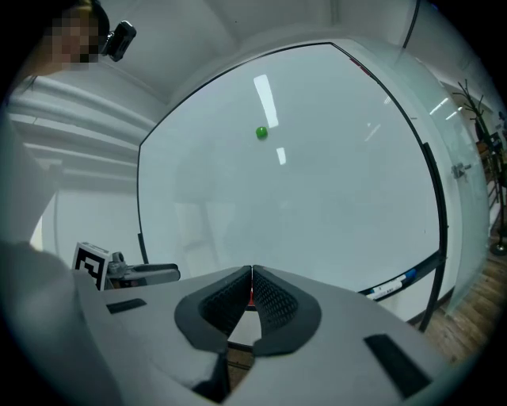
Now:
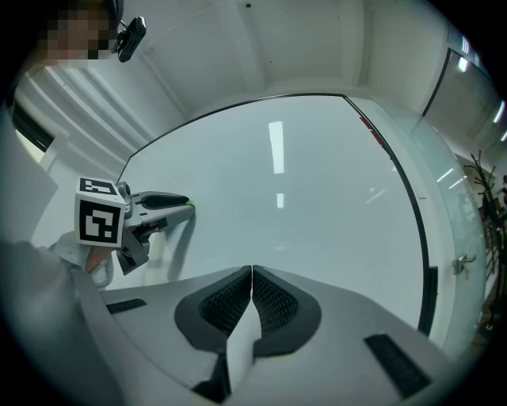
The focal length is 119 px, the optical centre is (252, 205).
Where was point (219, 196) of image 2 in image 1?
[282, 117]
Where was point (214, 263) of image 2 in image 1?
[301, 155]
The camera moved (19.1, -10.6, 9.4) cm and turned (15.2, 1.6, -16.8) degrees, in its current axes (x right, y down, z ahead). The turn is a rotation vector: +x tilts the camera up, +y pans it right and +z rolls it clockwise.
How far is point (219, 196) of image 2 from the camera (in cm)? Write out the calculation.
Same point in image 1: (282, 117)
Lens distortion: too large to triangulate
Depth by eye ≈ 23.3 cm
